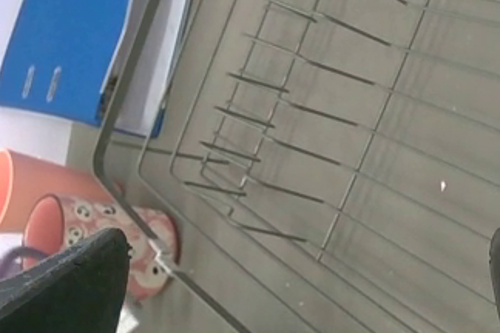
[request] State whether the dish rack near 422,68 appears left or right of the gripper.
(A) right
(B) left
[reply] A
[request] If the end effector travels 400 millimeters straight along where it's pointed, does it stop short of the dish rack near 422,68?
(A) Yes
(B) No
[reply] B
